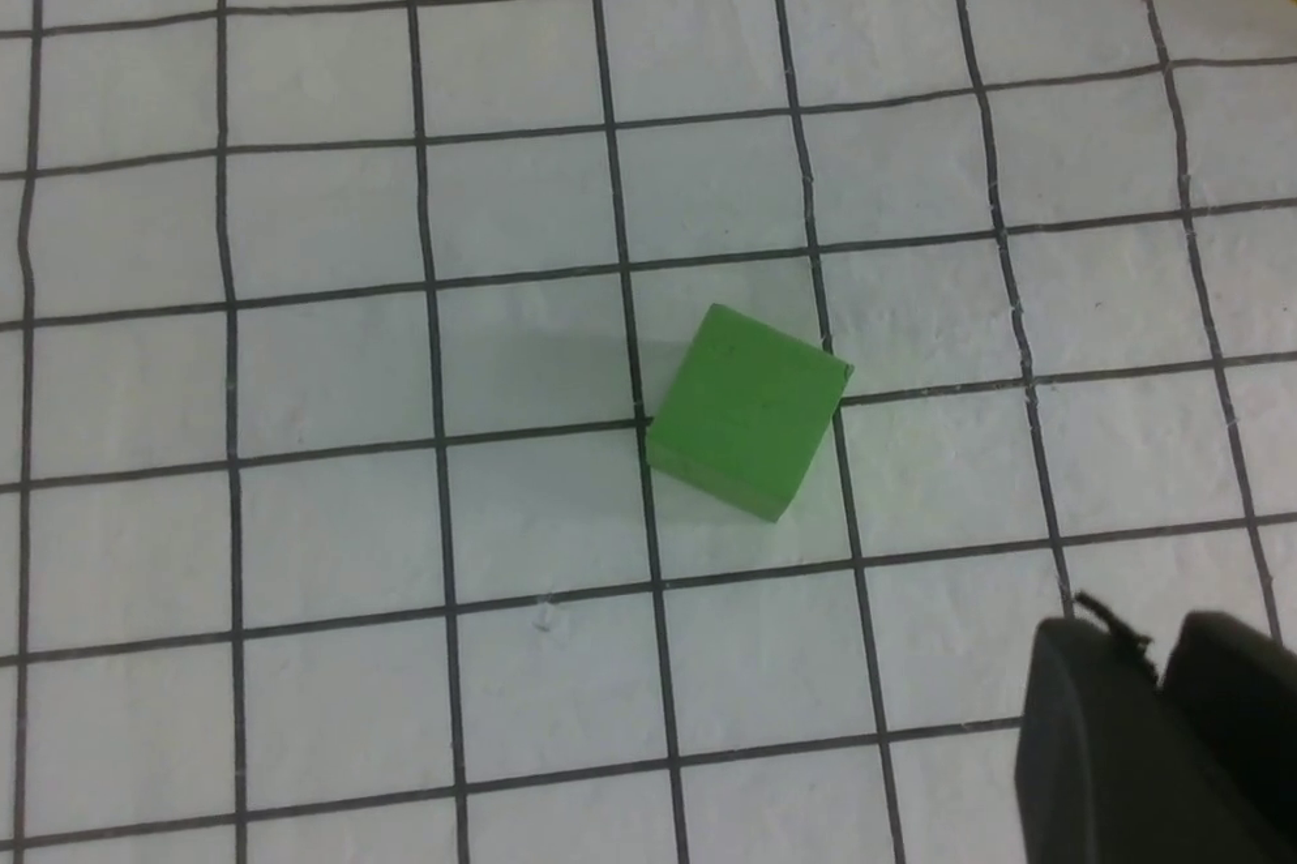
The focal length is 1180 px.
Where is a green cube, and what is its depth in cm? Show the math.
Location: (752, 402)
Endpoints: (708, 492), (783, 334)
Apparent size = √((783 − 708)² + (492 − 334)²) = 175 px
Actual size ≈ 4.0 cm
Depth = focal length × actual size ÷ apparent size = 1180 × 4.0 ÷ 175 = 27.0 cm
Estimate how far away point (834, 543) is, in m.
0.28
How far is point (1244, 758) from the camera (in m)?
0.10
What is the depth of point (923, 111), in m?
0.31
